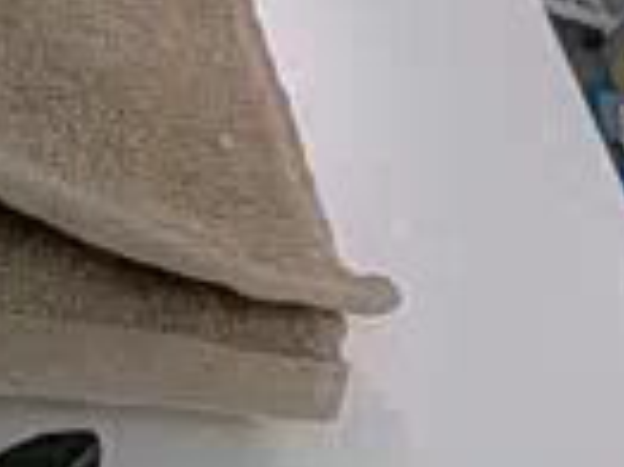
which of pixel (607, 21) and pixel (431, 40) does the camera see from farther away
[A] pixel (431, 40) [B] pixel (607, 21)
B
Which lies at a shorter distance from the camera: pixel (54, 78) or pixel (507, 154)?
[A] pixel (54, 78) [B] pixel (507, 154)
A
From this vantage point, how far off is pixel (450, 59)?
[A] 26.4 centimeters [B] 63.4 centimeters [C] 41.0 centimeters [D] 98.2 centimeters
C
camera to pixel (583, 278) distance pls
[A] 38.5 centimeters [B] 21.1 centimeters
A
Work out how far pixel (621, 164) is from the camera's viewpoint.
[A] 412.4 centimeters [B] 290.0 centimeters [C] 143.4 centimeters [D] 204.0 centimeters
D
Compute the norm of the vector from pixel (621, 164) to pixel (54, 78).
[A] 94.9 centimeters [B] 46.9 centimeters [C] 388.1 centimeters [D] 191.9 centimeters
D
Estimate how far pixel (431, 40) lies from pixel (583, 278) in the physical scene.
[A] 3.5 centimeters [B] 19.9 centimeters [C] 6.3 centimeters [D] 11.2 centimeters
D
